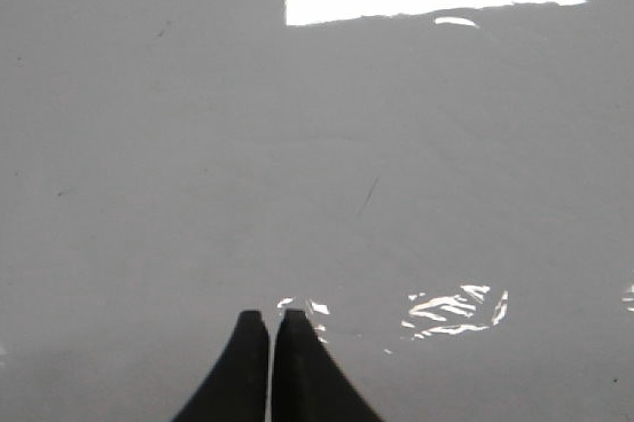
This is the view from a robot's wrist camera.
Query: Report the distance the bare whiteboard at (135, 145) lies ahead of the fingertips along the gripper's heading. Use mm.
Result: 111mm ahead.
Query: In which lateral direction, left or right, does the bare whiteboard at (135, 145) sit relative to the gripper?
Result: The bare whiteboard at (135, 145)? left.
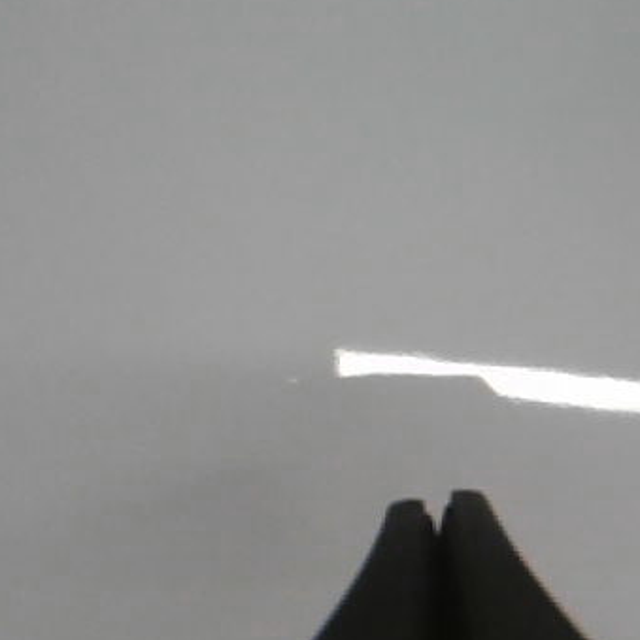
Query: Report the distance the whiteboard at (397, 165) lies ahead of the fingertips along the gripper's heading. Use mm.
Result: 88mm ahead.
